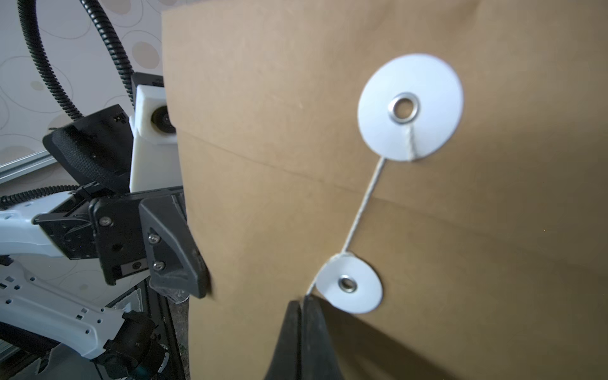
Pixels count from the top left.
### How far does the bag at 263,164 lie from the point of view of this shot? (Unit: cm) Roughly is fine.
8

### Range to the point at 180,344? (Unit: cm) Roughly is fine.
51

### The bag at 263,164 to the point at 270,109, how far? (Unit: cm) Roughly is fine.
2

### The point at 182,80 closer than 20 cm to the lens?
Yes.

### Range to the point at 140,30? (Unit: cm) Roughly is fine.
54

